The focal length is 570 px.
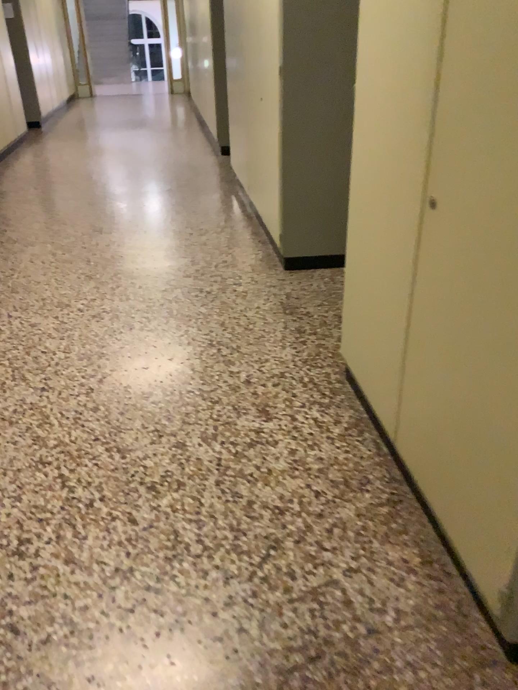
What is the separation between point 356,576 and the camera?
1595 mm

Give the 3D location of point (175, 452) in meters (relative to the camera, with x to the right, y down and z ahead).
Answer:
(-0.30, 0.42, 2.10)

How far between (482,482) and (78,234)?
3.81 meters

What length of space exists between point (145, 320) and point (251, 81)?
193 cm

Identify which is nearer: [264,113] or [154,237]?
[264,113]

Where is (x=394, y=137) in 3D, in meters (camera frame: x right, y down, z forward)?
(0.39, -0.58, 1.64)

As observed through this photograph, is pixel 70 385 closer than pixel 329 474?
No

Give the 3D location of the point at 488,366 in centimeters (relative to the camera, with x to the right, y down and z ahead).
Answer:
(50, 6, 124)

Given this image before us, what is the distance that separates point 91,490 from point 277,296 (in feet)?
5.65

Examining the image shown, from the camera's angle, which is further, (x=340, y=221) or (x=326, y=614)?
(x=340, y=221)

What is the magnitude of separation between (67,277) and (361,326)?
224 cm

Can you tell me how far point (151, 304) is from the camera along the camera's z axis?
327 cm

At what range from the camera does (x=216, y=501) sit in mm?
1875

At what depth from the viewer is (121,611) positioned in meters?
1.53

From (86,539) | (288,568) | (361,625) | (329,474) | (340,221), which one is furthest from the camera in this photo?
(340,221)

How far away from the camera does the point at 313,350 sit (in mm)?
2744

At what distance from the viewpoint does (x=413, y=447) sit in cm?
173

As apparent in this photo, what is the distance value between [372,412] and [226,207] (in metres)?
3.23

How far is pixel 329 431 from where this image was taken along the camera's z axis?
7.18ft

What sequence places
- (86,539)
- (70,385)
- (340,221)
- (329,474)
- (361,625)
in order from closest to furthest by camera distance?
(361,625)
(86,539)
(329,474)
(70,385)
(340,221)

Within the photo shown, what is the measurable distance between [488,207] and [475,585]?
890 mm

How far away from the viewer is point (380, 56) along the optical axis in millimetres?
1676

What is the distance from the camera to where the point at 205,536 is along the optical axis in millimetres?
1746
